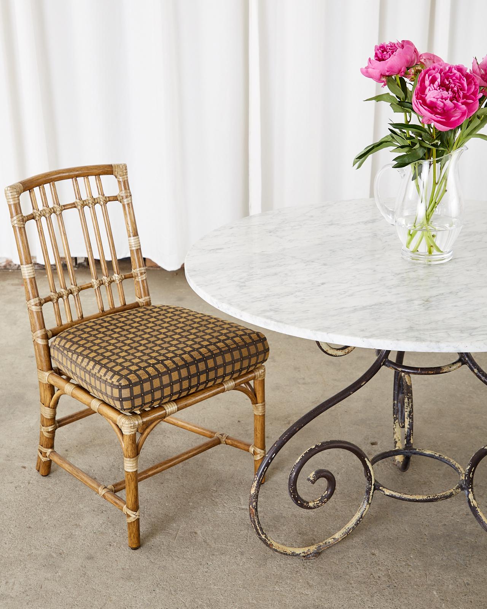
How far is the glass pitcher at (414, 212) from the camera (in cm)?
139.6
